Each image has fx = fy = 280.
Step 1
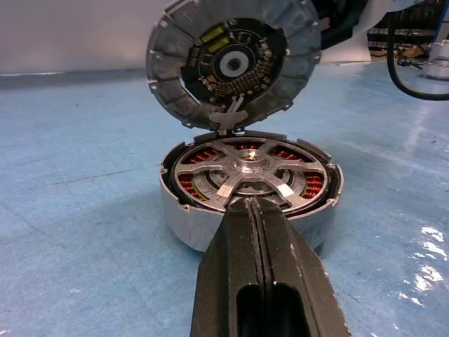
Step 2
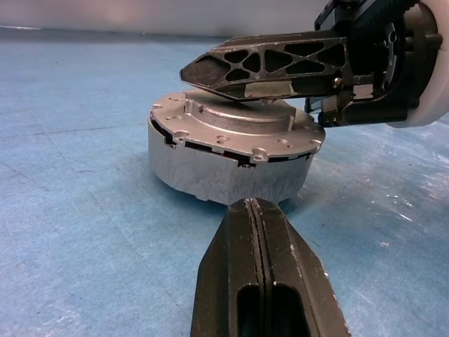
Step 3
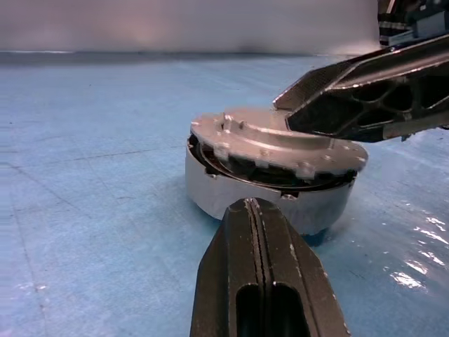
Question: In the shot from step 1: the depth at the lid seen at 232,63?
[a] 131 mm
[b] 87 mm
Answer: a

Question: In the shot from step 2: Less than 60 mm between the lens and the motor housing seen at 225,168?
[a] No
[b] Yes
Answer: a

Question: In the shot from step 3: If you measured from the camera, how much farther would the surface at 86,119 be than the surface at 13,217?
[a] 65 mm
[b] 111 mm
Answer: b

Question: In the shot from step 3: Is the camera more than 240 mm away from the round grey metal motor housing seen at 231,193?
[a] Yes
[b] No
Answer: b

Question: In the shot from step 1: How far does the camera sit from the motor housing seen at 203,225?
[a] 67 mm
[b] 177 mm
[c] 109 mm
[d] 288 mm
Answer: c

